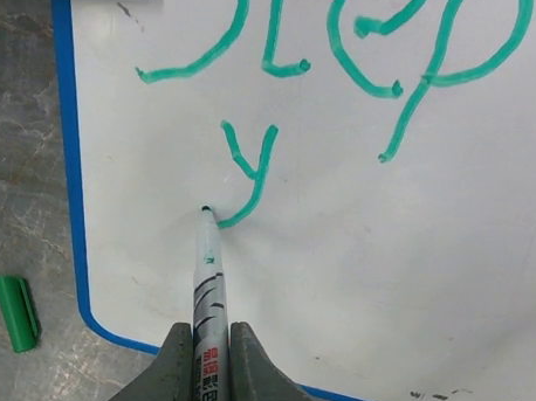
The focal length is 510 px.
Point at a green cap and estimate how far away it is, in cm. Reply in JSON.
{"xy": [9, 285], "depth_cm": 26.5}
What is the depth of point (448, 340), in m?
0.20
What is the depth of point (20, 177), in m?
0.28
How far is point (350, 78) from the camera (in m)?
0.14
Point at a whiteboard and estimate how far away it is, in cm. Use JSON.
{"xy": [472, 262], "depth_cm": 17.0}
